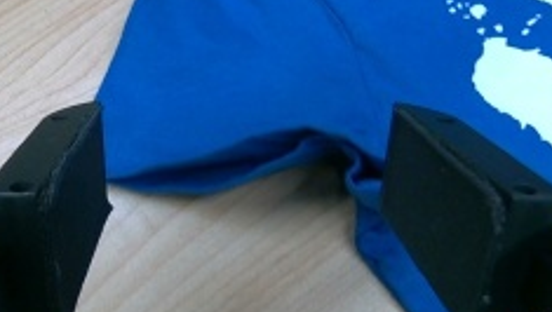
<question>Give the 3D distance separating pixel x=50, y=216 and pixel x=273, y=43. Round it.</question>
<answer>14 cm</answer>
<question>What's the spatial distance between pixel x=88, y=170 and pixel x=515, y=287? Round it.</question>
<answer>7 cm</answer>
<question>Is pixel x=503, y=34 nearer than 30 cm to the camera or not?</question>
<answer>Yep</answer>
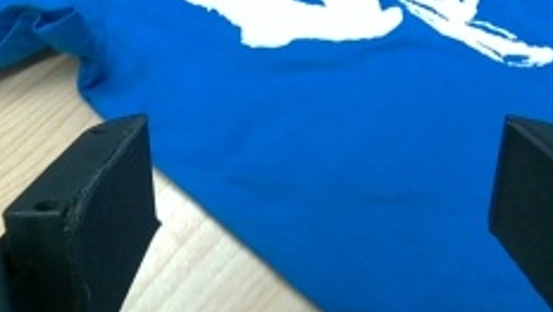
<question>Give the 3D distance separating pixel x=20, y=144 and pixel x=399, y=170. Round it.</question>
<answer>16 cm</answer>
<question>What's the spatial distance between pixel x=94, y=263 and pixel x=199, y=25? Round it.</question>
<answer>19 cm</answer>
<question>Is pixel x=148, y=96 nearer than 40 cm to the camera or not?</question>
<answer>Yep</answer>
